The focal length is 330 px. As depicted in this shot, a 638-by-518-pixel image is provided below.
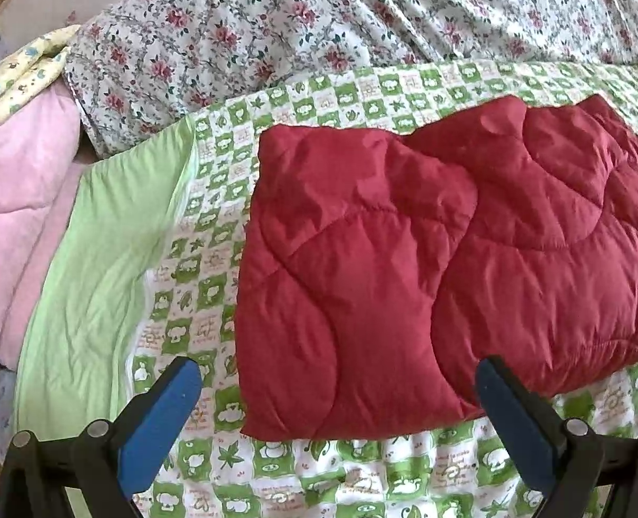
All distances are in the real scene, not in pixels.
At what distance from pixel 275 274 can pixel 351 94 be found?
422 millimetres

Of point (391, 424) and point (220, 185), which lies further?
point (220, 185)

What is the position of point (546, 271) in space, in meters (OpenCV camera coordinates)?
(0.146, 0.008, 0.172)

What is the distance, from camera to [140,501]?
0.219 metres

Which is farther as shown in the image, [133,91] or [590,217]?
[133,91]

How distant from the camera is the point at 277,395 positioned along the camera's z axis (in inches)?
7.99

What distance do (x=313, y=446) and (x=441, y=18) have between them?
0.676 meters

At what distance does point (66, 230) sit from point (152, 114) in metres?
0.307

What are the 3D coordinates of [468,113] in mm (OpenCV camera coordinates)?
(148, -148, 278)

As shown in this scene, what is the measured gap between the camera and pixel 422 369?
17.9 cm

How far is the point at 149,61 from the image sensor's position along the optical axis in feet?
1.556

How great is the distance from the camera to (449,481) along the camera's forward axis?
20.5cm

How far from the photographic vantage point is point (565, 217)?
0.185 m

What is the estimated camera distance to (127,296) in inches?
15.91

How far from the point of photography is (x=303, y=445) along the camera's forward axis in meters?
0.236

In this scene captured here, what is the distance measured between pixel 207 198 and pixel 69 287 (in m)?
0.312

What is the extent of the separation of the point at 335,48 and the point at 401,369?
0.535 metres

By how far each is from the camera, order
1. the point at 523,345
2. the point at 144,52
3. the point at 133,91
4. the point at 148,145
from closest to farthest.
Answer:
1. the point at 523,345
2. the point at 144,52
3. the point at 133,91
4. the point at 148,145

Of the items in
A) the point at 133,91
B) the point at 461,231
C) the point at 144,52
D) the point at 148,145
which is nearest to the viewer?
the point at 461,231

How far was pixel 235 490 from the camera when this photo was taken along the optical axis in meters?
0.221

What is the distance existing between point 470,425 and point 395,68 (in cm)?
56.2

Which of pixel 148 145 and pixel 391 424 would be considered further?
pixel 148 145

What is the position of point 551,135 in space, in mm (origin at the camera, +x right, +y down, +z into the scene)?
(222, -121, 236)
